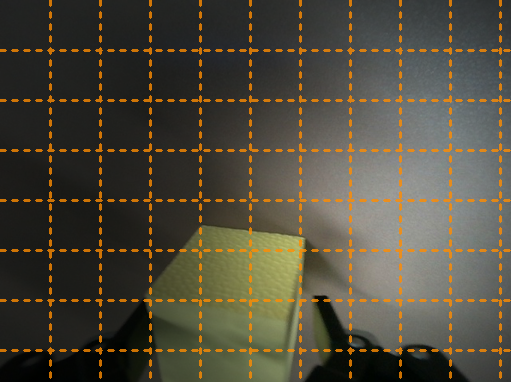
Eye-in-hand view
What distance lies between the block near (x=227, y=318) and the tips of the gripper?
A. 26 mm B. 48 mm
B.
